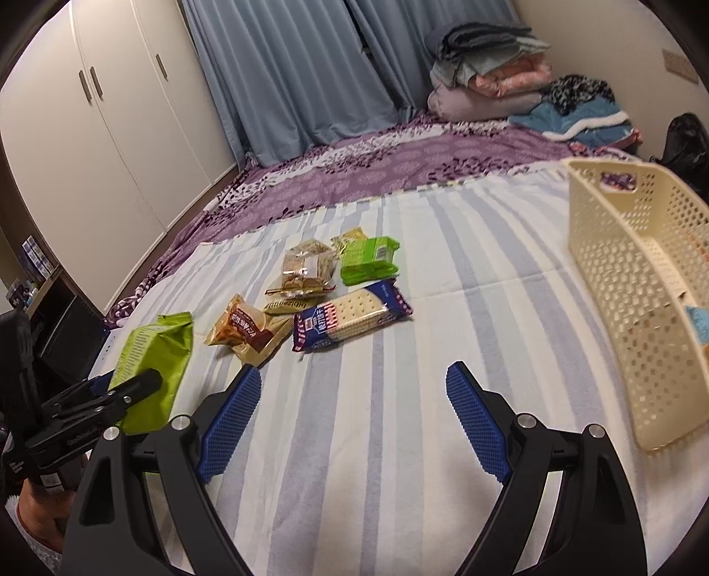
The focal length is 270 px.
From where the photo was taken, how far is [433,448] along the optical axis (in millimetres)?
169

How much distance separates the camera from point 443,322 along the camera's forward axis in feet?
0.818

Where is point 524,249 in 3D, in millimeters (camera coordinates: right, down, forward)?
(205, -52, 279)

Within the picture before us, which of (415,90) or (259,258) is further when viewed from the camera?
(415,90)

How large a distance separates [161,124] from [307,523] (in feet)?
4.638

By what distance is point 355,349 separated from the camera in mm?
263

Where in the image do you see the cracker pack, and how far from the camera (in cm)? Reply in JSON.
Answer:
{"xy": [349, 317], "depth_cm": 27.1}

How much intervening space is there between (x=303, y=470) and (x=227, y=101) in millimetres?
1722

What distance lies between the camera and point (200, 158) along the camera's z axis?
3.614 feet

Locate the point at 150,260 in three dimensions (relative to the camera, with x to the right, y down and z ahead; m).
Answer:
(-0.758, -0.118, 0.807)

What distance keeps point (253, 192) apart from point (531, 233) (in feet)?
3.792

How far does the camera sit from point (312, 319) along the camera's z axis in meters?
0.283

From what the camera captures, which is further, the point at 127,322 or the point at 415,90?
the point at 415,90

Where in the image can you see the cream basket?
(638, 310)

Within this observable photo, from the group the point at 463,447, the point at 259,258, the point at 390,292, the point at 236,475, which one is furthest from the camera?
the point at 259,258

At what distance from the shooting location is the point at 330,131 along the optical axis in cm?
134.0

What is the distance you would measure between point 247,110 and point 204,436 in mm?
1656

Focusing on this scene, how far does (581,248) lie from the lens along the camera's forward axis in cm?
21.1

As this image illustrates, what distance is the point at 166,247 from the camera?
0.897 metres
